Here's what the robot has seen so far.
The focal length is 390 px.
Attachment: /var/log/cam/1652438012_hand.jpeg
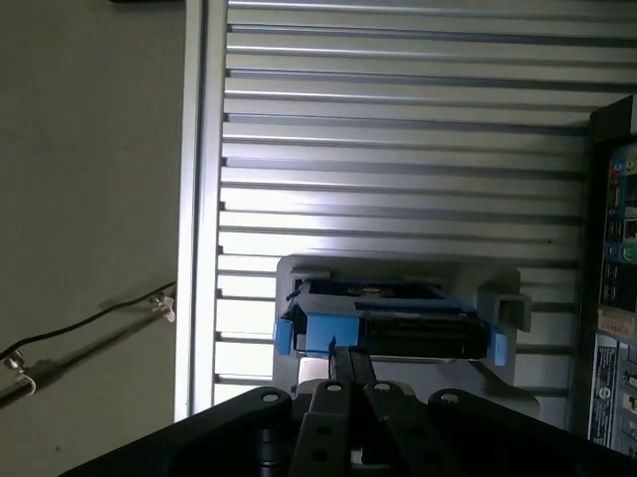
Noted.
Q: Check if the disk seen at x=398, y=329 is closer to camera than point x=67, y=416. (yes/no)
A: Yes.
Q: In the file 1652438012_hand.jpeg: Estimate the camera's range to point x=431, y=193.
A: Approximately 0.348 meters.
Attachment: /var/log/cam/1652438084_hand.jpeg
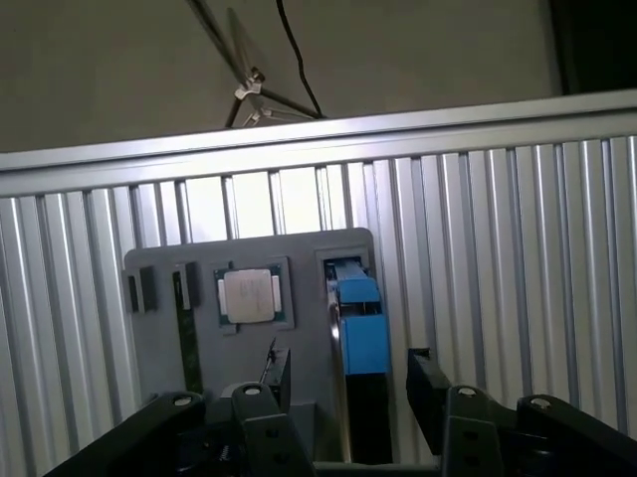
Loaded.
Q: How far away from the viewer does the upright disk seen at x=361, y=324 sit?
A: Approximately 0.170 meters.
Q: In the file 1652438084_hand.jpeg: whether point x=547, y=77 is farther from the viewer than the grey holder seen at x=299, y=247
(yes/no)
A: Yes.
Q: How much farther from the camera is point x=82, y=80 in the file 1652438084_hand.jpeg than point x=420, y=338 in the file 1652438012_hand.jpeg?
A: 0.913 meters.
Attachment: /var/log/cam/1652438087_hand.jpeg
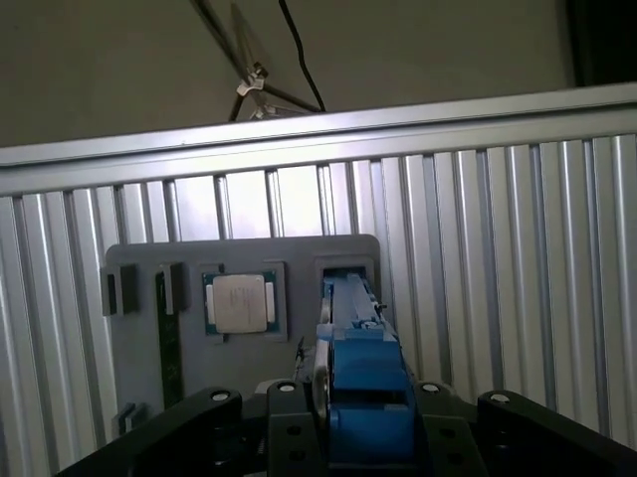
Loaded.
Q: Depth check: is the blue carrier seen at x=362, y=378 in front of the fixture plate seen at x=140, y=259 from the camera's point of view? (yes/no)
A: Yes.
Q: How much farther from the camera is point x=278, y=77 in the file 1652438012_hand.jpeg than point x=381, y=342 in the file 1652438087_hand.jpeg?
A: 0.232 meters.
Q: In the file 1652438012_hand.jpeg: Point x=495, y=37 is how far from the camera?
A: Approximately 0.343 meters.
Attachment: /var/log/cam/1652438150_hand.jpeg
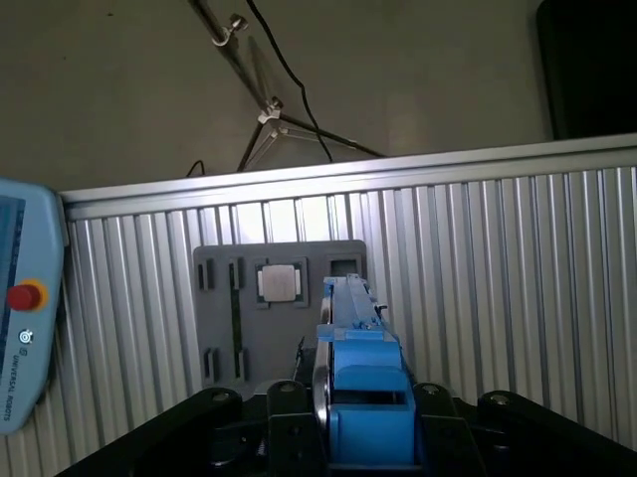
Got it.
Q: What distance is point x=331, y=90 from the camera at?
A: Approximately 1.232 meters.
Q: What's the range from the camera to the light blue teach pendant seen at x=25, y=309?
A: Approximately 0.423 meters.
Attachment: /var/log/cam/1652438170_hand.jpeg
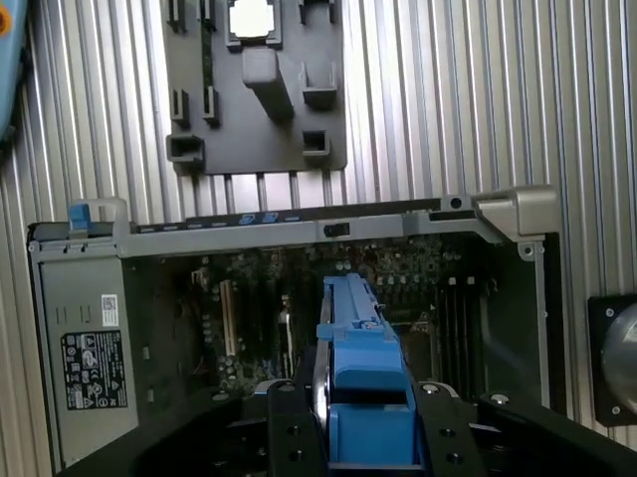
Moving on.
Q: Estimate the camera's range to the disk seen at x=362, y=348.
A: Approximately 0.110 meters.
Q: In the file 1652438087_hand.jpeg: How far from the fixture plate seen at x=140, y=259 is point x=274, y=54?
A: Approximately 0.926 meters.
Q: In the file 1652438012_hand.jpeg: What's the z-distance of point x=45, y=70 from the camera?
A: Approximately 1.156 meters.
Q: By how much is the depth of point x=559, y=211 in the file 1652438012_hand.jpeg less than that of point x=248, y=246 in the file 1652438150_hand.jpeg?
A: 0.119 meters.
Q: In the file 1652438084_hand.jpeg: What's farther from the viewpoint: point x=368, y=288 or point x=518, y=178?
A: Point x=518, y=178.
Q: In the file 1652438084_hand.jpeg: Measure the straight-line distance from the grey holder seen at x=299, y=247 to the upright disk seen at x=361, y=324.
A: Approximately 0.156 meters.
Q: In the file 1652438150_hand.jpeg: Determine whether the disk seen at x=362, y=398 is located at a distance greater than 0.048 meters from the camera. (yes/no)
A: Yes.
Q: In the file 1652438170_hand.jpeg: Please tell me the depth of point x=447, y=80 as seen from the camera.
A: Approximately 0.455 meters.
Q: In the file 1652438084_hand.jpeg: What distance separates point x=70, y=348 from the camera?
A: Approximately 0.331 meters.
